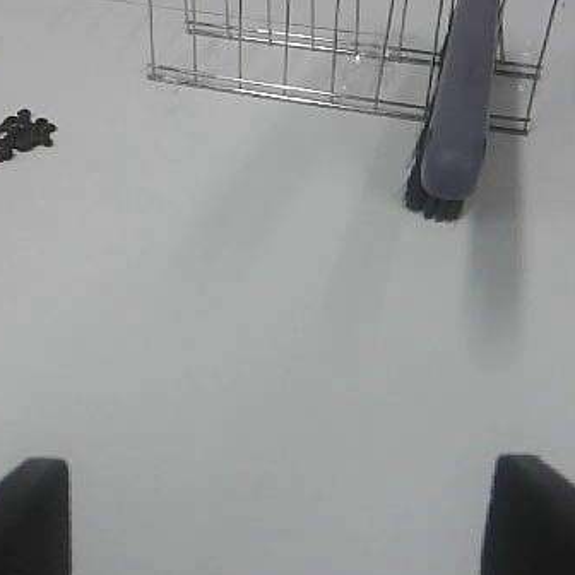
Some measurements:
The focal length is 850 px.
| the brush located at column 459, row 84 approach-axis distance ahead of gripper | 14.9 inches |
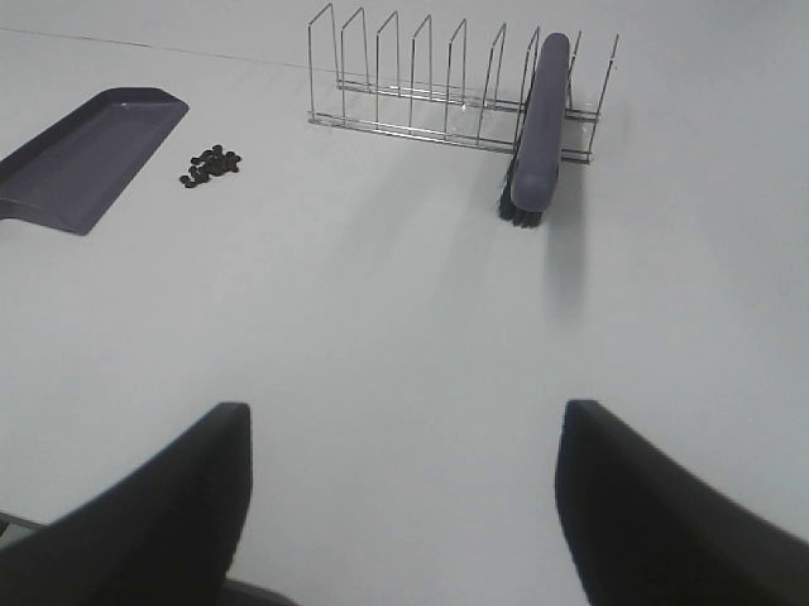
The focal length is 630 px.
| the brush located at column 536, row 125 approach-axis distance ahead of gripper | 15.1 inches |
